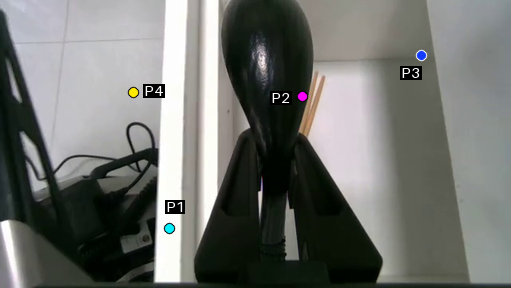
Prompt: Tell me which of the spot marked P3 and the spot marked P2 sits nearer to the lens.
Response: Between the spot marked P2 and the spot marked P3, the nearer to the camera turns out to be the spot marked P2.

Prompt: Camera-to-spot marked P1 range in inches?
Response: In this image, the depth of the spot marked P1 is roughly 6.2 inches.

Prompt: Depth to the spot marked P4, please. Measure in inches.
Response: The spot marked P4 appears at a camera distance of 32.8 inches.

